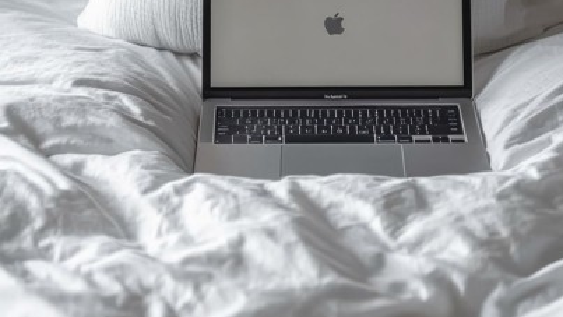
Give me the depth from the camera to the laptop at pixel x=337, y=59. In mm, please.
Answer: Around 2059 millimetres
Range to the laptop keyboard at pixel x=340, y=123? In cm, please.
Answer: Around 200.0 centimetres
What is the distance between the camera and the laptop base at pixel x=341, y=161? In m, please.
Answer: Around 1.925 metres
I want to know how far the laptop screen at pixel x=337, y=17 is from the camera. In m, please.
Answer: Around 2.065 metres
